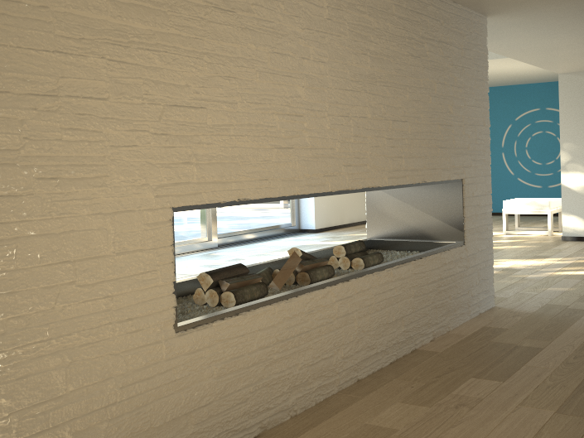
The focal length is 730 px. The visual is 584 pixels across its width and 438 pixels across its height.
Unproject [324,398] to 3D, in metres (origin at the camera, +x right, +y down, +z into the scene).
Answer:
(0.14, 0.76, 3.18)

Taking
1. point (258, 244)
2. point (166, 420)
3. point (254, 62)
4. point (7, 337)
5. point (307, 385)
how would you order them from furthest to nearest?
point (258, 244), point (307, 385), point (254, 62), point (166, 420), point (7, 337)

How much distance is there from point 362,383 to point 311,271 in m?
0.57

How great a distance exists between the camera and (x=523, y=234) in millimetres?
9370

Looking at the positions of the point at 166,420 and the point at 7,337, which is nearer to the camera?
the point at 7,337

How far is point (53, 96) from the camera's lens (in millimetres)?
2001

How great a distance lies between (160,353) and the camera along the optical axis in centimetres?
235

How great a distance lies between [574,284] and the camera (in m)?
5.70

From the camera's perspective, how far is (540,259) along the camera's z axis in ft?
23.3

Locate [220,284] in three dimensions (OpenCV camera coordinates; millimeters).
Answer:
(-300, 275, 3130)

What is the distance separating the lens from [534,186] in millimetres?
12080

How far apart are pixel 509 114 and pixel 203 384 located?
10714 millimetres

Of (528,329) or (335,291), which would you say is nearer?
(335,291)

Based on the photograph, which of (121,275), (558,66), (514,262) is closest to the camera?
(121,275)

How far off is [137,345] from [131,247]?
298 mm

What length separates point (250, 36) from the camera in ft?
8.85

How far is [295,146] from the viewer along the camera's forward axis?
296cm

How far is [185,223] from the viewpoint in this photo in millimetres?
8559

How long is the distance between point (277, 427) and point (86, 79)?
1.53 metres

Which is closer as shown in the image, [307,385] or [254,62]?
[254,62]

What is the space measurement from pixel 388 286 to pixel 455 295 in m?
0.89

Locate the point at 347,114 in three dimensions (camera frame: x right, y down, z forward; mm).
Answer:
(252, -473, 3303)

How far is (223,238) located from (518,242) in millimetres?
3563
